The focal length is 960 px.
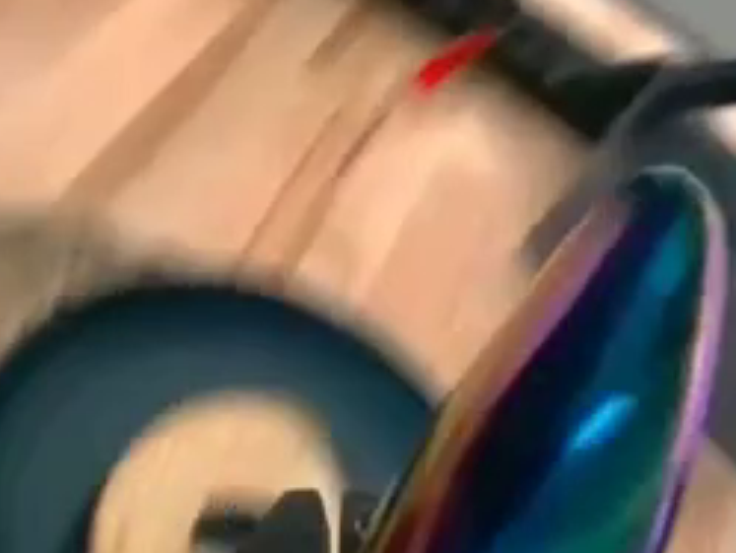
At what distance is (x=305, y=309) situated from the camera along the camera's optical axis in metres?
0.39

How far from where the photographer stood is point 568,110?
2.124 ft

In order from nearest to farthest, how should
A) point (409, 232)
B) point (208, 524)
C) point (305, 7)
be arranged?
1. point (208, 524)
2. point (409, 232)
3. point (305, 7)

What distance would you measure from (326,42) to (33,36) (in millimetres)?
177

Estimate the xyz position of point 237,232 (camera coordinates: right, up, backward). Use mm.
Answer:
(-61, 20, -445)

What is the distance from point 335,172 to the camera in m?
0.51

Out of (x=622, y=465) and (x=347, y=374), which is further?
(x=347, y=374)

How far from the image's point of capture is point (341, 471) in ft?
1.22

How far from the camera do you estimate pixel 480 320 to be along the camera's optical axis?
1.598 ft

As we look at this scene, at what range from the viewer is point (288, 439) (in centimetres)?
35.8

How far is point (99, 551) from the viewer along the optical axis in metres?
0.29

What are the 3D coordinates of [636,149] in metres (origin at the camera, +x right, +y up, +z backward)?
(0.147, 0.069, -0.563)

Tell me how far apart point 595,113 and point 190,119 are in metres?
0.29

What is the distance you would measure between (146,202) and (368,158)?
0.470 ft

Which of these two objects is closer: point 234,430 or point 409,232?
point 234,430

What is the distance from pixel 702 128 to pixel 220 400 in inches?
15.17

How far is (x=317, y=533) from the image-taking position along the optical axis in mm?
90
